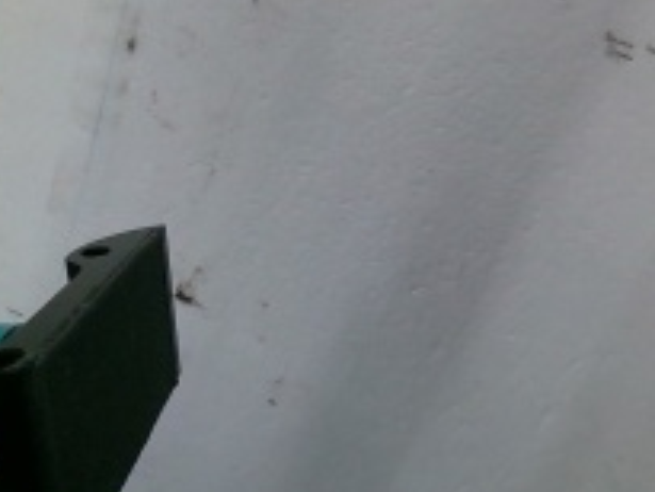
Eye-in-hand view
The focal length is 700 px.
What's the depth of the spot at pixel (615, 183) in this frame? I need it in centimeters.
18.8 cm from the camera.
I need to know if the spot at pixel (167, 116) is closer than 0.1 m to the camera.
no
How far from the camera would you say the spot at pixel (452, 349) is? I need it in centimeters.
I'd say 20.6 cm.
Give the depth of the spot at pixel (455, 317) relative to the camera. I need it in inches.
The spot at pixel (455, 317) sits about 8.0 in away.
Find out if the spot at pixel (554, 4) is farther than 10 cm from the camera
yes
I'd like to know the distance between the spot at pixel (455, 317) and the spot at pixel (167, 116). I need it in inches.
My estimate is 4.1 in.
